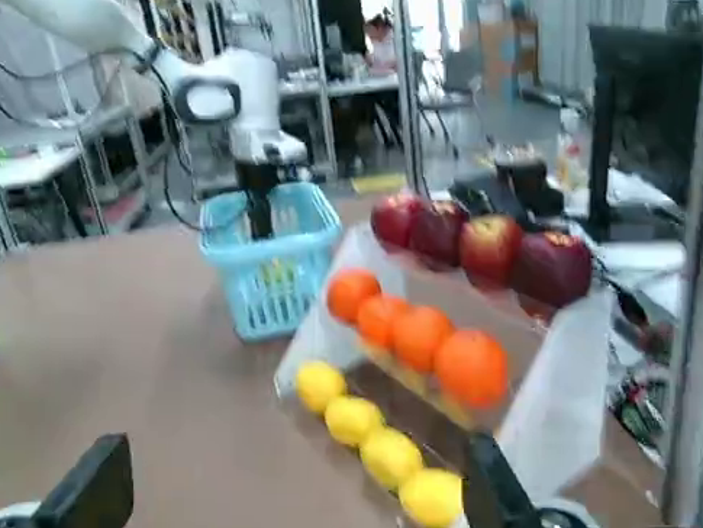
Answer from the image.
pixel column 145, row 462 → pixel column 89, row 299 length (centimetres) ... 56
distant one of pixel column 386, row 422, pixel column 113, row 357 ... pixel column 113, row 357
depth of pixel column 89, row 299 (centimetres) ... 115
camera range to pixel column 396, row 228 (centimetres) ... 72
